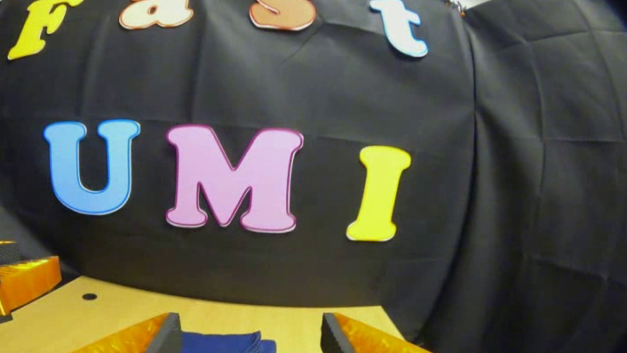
1. In three-dimensional space, how far apart are the point at column 352, row 97 and the black cloth wall seen at column 255, row 85?
roughly 28.0cm
2. Camera distance of the point at column 487, row 124?
roughly 85.4cm
3. Depth of the black cloth wall seen at column 255, row 85 from the viewer?
roughly 74.6cm
